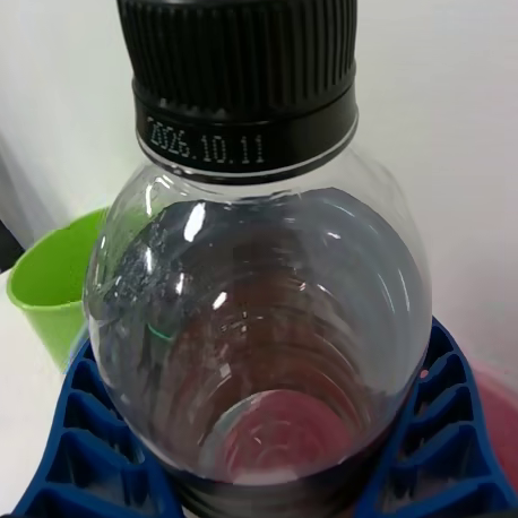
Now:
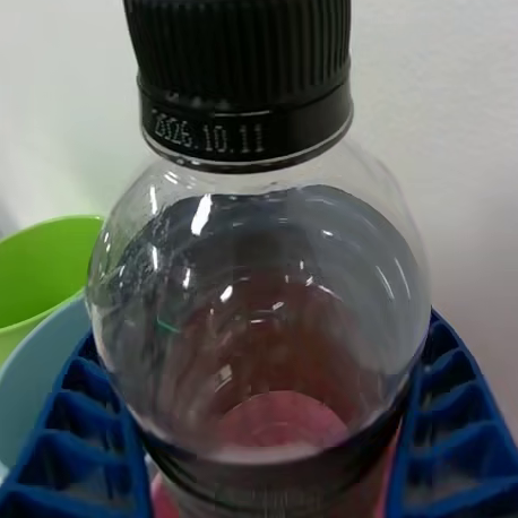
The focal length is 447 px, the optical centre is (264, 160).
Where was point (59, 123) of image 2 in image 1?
[119, 114]
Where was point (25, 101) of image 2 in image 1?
[86, 93]
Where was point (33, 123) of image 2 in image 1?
[93, 115]
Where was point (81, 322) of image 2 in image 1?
hidden
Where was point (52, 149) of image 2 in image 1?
[111, 140]
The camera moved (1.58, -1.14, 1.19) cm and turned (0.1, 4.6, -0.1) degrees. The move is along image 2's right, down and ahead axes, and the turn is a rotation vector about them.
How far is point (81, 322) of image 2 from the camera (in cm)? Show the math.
Match in image 1: hidden, so can't triangulate
Depth by eye ≈ 35.2 cm
